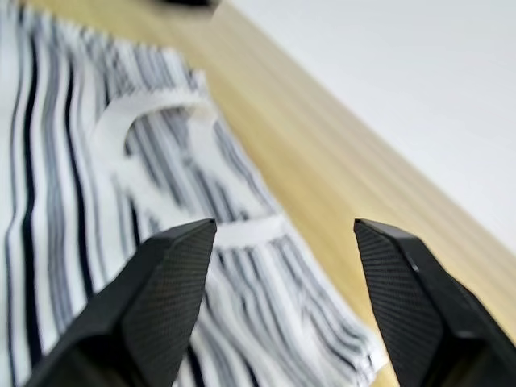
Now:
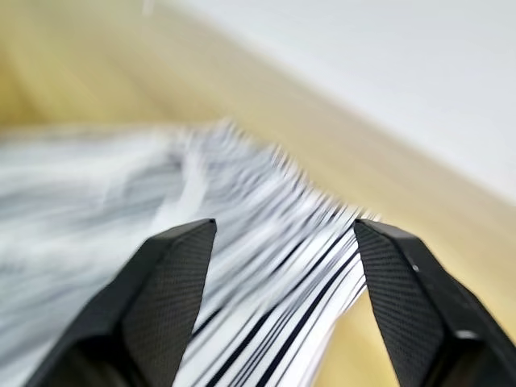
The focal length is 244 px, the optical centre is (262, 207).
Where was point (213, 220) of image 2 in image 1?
on the gripper
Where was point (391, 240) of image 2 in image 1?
on the gripper
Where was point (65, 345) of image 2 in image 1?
on the gripper
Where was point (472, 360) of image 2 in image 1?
on the gripper
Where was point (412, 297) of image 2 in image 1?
on the gripper
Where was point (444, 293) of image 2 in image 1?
on the gripper
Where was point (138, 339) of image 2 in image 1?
on the gripper
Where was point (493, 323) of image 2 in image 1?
on the gripper
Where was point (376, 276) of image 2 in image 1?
on the gripper
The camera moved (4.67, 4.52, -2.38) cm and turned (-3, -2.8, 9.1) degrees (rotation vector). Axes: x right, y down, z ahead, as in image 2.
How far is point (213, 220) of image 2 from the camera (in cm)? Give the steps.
In image 1: it moves with the camera, so can't triangulate
Depth by eye ≈ 9.9 cm
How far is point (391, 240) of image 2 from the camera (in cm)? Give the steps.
In image 1: it moves with the camera, so can't triangulate
Depth by eye ≈ 7.2 cm
